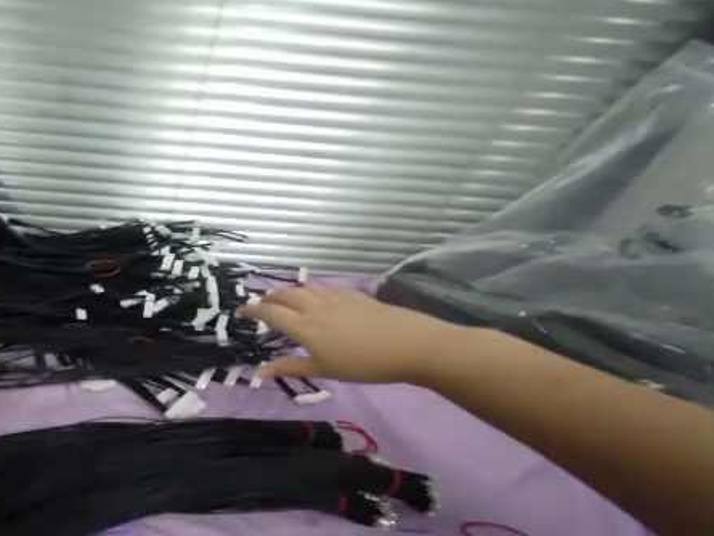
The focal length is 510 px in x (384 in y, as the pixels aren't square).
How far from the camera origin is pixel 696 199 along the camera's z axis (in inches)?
22.60

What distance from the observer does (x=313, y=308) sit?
1.248ft

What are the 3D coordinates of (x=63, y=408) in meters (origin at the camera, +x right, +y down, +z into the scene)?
(-0.202, 0.138, 0.331)

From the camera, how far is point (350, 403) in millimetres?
464

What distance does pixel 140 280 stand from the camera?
1.651ft

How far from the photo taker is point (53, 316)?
42.2 centimetres

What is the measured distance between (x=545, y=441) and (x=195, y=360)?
0.257m

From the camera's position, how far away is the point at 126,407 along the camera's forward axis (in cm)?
35.7

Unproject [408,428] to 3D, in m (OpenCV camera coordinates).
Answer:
(0.044, 0.169, 0.453)

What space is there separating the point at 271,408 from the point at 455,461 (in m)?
0.137

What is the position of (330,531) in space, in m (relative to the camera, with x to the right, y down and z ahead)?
(-0.005, 0.215, 0.317)

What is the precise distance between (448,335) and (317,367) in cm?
8.5

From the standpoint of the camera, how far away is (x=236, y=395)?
1.396 ft

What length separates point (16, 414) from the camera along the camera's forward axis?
0.303 meters

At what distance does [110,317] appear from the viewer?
45.3 centimetres
